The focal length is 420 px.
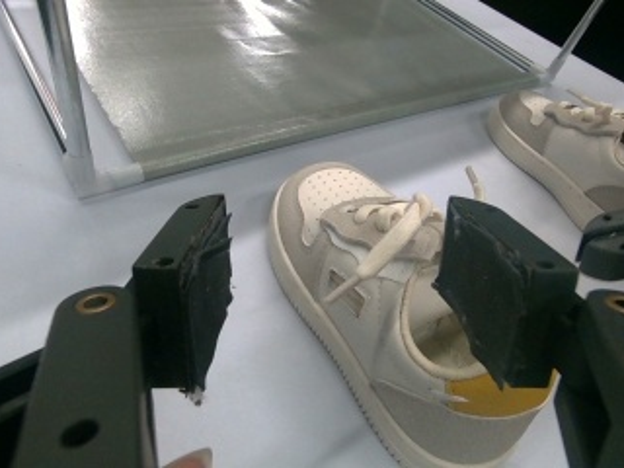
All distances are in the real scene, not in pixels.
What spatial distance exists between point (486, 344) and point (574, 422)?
22 millimetres

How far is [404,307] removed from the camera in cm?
14.7

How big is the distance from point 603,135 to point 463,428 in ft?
0.832

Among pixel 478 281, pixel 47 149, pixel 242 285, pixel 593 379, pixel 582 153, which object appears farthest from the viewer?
pixel 582 153

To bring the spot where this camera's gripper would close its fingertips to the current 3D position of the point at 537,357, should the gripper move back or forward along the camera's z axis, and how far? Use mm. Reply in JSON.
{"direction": "back", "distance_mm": 27}

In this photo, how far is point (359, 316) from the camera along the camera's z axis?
16.5 cm

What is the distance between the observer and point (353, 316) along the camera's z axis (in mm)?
168

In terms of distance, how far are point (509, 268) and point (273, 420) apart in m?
0.125

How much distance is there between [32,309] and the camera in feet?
0.589

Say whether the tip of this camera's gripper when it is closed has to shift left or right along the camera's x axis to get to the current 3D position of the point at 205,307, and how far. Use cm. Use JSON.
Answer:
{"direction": "left", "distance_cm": 2.6}

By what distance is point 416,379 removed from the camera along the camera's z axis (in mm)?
141

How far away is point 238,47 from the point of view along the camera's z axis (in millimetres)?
366

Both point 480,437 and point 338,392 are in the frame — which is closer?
point 480,437

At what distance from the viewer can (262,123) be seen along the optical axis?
0.987 feet

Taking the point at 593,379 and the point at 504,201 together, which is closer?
the point at 593,379

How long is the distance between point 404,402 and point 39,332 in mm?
149

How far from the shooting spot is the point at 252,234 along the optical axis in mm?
233

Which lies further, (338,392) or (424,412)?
(338,392)

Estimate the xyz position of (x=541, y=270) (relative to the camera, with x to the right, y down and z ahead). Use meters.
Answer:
(0.041, 0.006, 0.075)

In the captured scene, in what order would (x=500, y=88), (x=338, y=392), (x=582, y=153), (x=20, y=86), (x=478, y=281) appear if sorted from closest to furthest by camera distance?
(x=478, y=281) < (x=338, y=392) < (x=20, y=86) < (x=582, y=153) < (x=500, y=88)

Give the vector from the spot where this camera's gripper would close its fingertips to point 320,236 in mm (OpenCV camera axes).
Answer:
(0, 6, 83)

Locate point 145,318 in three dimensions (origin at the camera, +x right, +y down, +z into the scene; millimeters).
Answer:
(-31, 16, 77)

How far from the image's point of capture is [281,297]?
0.211 m

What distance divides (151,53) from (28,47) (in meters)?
0.083

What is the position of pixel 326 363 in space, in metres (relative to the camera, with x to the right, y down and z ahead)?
(0.007, 0.059, 0.193)

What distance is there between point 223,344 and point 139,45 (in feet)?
0.866

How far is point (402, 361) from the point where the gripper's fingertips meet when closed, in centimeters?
6.5
